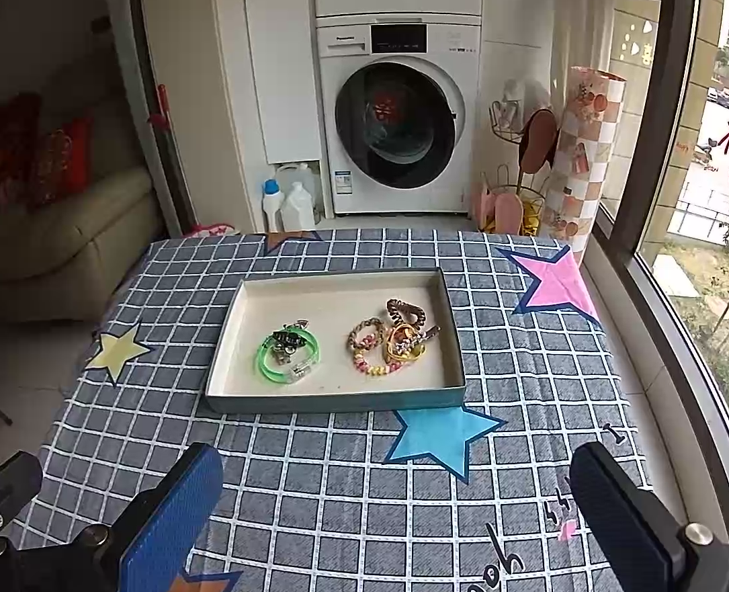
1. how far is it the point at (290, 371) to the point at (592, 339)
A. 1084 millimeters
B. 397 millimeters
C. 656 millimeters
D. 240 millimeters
B
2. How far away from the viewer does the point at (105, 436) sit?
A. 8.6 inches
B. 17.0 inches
B
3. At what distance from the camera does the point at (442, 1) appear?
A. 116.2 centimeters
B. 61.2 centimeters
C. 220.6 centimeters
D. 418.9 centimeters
A
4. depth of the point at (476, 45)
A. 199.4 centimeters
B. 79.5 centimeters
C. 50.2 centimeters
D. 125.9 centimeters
D
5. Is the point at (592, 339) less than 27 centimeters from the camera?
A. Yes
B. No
B
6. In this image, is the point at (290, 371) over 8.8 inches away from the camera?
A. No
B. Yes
B
